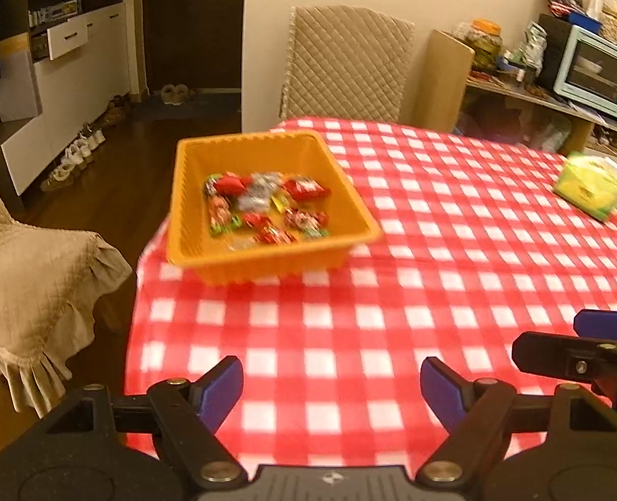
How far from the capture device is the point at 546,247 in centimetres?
51.9

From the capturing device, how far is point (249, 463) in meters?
0.27

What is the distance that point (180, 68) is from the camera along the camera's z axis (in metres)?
2.89

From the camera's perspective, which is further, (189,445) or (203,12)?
(203,12)

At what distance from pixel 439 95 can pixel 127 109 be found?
2.42m

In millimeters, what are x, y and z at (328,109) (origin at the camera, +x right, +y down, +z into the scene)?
(67, -516, 1324)

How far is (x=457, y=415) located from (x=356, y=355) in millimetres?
271

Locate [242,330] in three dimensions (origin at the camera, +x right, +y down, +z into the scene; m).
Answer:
(-0.068, 0.081, 0.376)

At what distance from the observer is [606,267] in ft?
1.62

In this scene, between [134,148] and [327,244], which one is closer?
[327,244]

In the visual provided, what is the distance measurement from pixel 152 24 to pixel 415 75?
2442 mm

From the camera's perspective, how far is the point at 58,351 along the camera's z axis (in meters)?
0.84

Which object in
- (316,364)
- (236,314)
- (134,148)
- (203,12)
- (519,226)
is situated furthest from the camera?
(203,12)

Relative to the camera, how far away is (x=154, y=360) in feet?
1.12

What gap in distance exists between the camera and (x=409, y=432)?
301mm

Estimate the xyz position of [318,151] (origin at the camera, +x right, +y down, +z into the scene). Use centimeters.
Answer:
(1.4, -14.6, 55.0)

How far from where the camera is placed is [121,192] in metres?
1.86

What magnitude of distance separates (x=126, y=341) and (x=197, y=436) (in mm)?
1308

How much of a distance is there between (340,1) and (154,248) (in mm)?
1280

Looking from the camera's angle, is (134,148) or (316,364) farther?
(134,148)

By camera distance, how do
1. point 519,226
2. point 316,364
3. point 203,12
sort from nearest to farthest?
1. point 316,364
2. point 519,226
3. point 203,12

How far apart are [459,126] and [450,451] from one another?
1.55 meters

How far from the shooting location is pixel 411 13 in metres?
1.25
